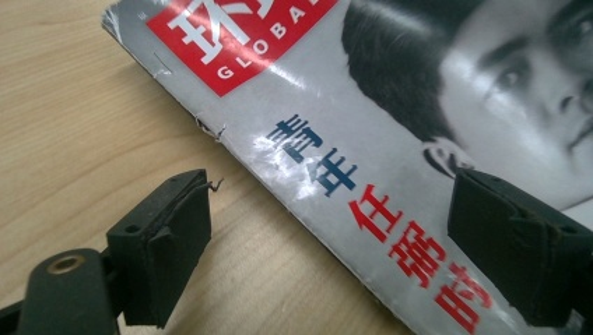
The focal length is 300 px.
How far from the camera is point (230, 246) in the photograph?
10.5cm

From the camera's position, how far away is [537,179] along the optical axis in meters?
0.11

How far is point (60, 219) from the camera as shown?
103 millimetres

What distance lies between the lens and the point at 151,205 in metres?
0.07

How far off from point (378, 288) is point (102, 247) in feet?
0.29

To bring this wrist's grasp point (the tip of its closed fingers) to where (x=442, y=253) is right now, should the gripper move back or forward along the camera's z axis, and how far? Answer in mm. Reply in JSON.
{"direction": "back", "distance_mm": 21}

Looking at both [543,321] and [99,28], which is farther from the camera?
[99,28]

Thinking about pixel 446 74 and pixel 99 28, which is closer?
pixel 446 74

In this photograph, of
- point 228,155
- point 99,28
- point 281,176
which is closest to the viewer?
point 281,176

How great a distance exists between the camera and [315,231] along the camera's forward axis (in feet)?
0.30

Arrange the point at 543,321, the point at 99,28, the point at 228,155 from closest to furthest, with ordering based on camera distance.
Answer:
the point at 543,321
the point at 228,155
the point at 99,28

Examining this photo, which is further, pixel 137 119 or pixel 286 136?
pixel 137 119

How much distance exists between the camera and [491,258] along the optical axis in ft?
0.24

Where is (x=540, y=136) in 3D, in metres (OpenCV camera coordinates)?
(0.101, -0.013, 0.124)

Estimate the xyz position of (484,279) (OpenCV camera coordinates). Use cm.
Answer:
(5.6, 3.3, 8.9)

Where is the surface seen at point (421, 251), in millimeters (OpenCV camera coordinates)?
(38, 26, 91)

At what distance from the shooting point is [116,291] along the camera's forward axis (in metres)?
0.06

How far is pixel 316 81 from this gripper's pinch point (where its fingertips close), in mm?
44

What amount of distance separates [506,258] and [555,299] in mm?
11

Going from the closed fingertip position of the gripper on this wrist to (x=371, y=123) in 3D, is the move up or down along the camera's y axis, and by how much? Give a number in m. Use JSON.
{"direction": "up", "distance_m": 0.023}

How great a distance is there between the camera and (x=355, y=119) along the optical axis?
11.7 cm

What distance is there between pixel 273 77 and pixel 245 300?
0.08 meters

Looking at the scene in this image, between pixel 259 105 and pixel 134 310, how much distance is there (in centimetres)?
7.4

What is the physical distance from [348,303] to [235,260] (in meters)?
0.04

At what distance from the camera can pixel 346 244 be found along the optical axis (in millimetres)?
90

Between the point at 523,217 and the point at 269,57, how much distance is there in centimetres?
10.0

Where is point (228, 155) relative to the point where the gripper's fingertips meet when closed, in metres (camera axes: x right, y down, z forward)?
(-0.038, -0.011, 0.013)
